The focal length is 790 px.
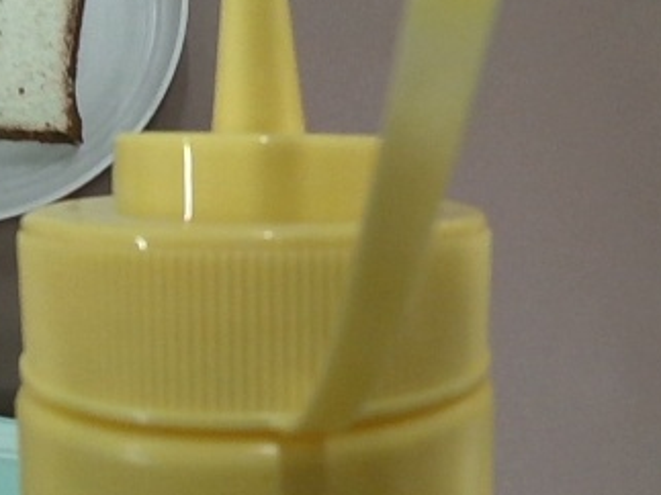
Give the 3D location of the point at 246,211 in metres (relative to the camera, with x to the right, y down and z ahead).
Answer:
(-0.009, -0.004, 0.085)

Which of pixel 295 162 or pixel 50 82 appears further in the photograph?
pixel 50 82

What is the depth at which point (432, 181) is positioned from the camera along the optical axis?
3.29 inches

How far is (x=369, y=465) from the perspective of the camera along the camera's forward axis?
83mm

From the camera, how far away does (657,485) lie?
0.376 meters

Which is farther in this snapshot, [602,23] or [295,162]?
[602,23]

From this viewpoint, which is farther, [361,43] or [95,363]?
[361,43]

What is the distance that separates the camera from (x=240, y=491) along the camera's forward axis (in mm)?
82

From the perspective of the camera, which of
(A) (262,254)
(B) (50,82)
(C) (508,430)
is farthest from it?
(C) (508,430)

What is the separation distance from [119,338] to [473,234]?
0.510 ft

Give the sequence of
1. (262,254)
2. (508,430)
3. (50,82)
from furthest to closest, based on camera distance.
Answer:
1. (508,430)
2. (50,82)
3. (262,254)

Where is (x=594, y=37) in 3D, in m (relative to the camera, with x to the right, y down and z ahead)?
(0.130, -0.103, 0.388)

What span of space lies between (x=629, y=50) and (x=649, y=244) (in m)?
0.097

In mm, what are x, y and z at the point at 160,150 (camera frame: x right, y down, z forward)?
(-19, -11, 88)

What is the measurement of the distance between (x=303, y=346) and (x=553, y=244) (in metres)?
0.319

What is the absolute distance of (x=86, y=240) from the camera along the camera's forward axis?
81 millimetres

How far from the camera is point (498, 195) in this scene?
14.88 inches

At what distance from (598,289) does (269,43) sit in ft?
1.022

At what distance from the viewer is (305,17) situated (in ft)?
1.227

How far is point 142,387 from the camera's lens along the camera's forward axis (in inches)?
3.14

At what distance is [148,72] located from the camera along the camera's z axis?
34.8cm
